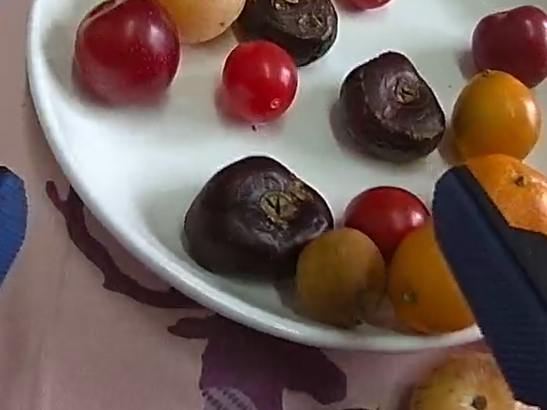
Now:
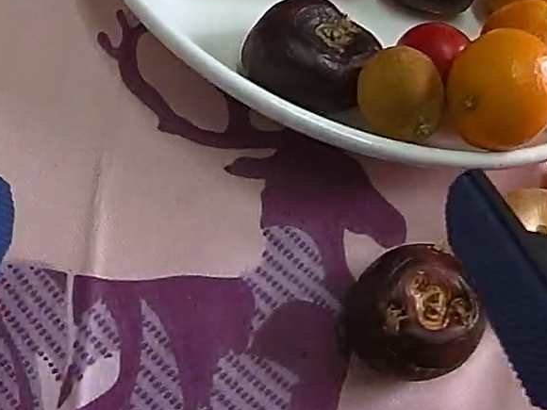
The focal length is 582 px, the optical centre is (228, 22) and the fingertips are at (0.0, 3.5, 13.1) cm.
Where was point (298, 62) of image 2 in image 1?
[238, 241]
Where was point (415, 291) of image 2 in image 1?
out of view
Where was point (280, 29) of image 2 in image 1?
[222, 205]
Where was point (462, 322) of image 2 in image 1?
out of view
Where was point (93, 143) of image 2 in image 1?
[40, 302]
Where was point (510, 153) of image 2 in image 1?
[450, 334]
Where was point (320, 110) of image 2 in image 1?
[255, 296]
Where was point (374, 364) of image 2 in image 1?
out of view
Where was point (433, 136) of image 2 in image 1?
[369, 326]
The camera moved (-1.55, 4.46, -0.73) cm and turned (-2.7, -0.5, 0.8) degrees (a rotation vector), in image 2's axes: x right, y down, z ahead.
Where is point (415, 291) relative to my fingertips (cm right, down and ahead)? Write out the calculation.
Same point in image 1: out of view, so can't triangulate
Depth ≈ 14.1 cm
Right of the camera ≈ 5.1 cm
Down from the camera ≈ 7.4 cm
From the fingertips = (right, down, depth) - fingertips = (5.1, 7.4, 14.1) - (0.0, 3.5, 13.1) = (5.1, 3.9, 1.0) cm
Between the fingers? no
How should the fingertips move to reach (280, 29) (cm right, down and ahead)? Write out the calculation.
Same point in image 1: (222, 205)
Lens distortion: small
With the camera's turn undone = (222, 205) rotated by (2.7, 0.5, -0.8) degrees = (229, 175)
Shift in y = 175 - 29 = 146 px
Pixels from centre = 175 - 22 = 153 px
Depth = (focal length × move down - pixels from centre × move ahead) / shift = (582 × 4.46 - 153 × (-0.73)) / 146 = (2595.72 - (-111.69)) / 146 = 2707.41 / 146 = 18.5 cm
Right of the camera = (x - centre x) × depth / focal length = (280 - 228) × 18.5 / 582 = 1.7 cm
Down from the camera = (y - centre y) × depth / focal length = (29 - 22) × 18.5 / 582 = 0.2 cm
From the fingertips = (right, down, depth) - fingertips = (1.7, 0.2, 18.5) - (0.0, 3.5, 13.1) = (1.7, -3.3, 5.4) cm
Between the fingers? no
